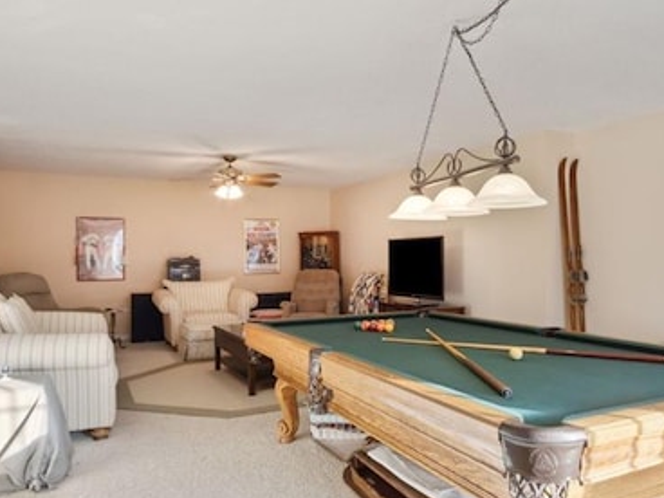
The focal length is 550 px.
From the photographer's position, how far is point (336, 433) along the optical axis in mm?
3072

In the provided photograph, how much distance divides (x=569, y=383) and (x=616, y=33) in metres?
1.91

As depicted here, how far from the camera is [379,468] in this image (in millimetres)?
2630

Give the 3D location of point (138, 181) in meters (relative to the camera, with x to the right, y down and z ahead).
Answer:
(-2.60, -0.92, 7.91)

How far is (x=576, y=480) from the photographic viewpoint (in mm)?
1292

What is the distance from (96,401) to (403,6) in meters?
3.07

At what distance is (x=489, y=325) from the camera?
3242 mm

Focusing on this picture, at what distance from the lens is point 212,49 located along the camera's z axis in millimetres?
3114

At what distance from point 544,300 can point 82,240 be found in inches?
235

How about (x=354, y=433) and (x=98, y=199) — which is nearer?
(x=354, y=433)

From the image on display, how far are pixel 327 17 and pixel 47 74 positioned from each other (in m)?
1.97

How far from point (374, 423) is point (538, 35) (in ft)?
6.84

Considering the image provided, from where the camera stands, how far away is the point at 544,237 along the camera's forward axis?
4779 millimetres

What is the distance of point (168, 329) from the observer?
7.32 metres

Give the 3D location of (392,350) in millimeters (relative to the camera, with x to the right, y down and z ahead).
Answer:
(296, 485, 2588)

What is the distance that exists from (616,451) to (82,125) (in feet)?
15.8

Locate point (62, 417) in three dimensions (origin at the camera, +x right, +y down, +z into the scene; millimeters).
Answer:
(-1488, 949, 3280)

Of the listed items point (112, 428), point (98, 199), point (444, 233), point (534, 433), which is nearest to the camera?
point (534, 433)

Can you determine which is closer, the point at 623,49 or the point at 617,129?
the point at 623,49

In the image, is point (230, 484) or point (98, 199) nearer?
point (230, 484)

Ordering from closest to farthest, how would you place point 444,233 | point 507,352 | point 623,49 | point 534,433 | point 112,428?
point 534,433 → point 507,352 → point 623,49 → point 112,428 → point 444,233

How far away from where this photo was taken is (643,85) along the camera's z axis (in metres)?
3.51

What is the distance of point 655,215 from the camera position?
414 cm
